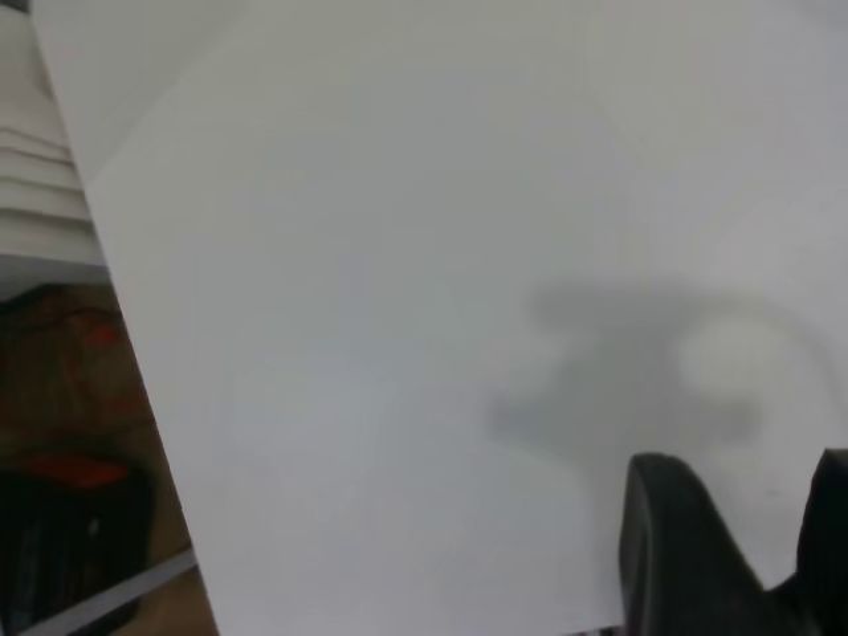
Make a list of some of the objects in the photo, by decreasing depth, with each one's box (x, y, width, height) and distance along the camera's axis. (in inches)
- white folded cloth: [0, 179, 90, 42]; 27.3 in
- white folded cloth: [0, 209, 105, 59]; 27.3 in
- white folded cloth: [0, 7, 68, 141]; 25.5 in
- white folded cloth: [0, 147, 82, 44]; 25.4 in
- white folded cloth: [0, 130, 72, 34]; 25.1 in

